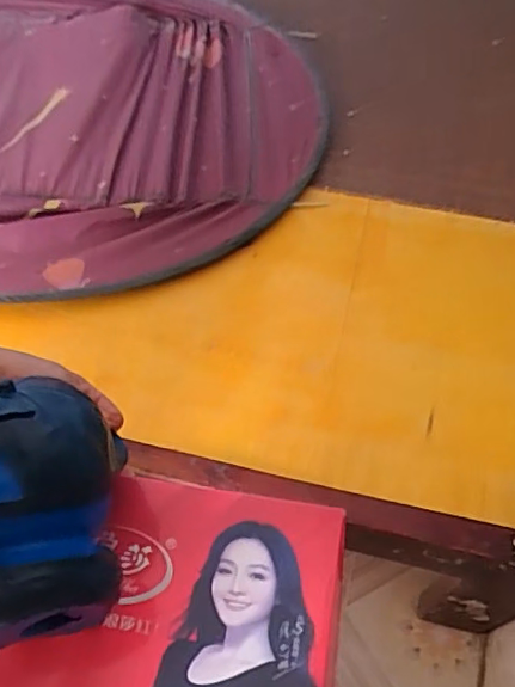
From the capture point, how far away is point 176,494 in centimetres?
53.1

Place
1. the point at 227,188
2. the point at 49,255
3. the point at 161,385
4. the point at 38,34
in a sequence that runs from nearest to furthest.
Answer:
the point at 161,385, the point at 49,255, the point at 227,188, the point at 38,34

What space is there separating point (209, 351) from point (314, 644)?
27.96 inches

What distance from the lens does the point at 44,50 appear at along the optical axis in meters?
1.528

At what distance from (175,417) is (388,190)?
0.666 meters

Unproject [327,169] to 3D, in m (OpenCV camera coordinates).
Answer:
(0.136, -0.344, 1.425)

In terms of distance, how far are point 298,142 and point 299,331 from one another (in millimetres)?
456

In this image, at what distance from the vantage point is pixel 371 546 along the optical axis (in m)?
1.006

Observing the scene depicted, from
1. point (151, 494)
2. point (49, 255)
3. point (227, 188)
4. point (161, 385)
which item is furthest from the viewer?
point (227, 188)

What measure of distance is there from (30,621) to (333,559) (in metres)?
0.233

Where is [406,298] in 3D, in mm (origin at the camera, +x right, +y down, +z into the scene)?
(262, -74, 1241)

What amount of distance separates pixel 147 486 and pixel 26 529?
0.145m

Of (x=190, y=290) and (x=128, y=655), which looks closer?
(x=128, y=655)

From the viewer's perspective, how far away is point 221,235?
1.259 m

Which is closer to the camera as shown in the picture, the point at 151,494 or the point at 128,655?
the point at 128,655

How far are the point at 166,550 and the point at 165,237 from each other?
81.6 centimetres

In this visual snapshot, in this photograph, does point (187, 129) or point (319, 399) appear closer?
point (319, 399)

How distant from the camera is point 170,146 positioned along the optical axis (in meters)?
1.423

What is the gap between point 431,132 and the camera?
4.702 feet

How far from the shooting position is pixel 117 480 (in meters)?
0.536

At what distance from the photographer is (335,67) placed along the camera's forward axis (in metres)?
1.532

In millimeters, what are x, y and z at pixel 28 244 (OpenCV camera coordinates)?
(-423, -178, 1230)

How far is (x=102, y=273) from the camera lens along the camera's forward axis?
1215 millimetres
